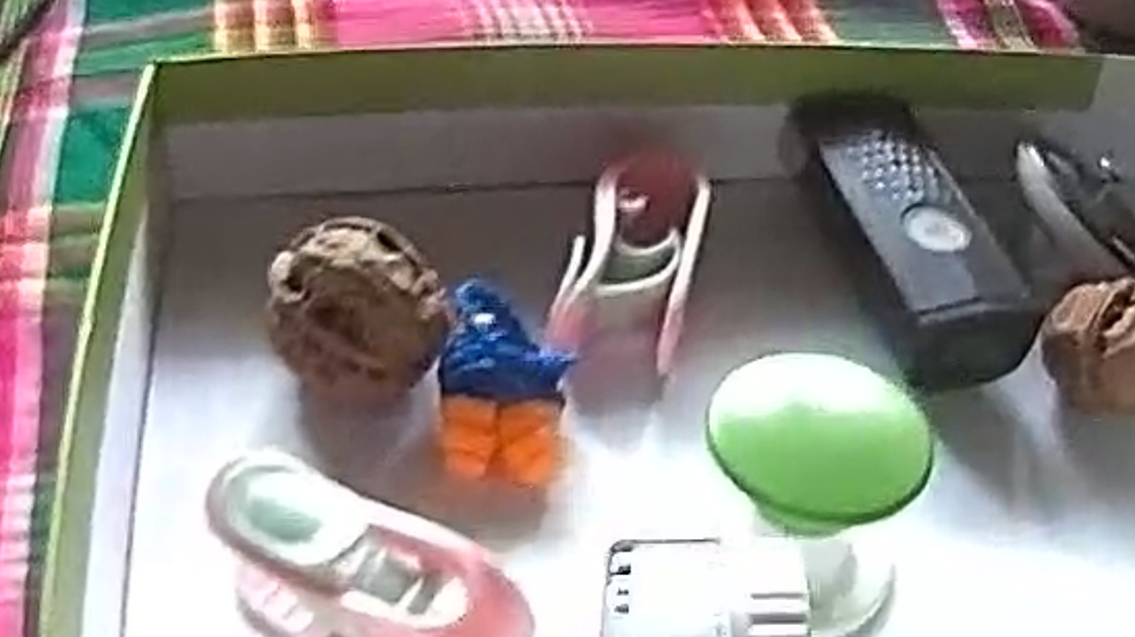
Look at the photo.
Q1. The black remote near [938, 289] less wide than 4 centimeters? Reply YES or NO.
A1. YES.

